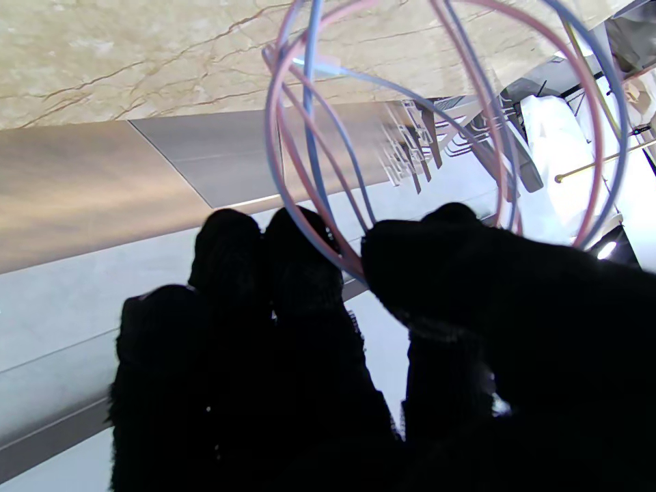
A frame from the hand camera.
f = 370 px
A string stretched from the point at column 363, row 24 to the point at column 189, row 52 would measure 196 mm.
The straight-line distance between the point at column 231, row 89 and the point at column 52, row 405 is 376 mm.
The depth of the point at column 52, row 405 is 353 mm.
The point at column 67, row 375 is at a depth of 366 mm.
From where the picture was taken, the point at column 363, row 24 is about 422 mm away.
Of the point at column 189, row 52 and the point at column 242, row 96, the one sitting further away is the point at column 242, row 96.
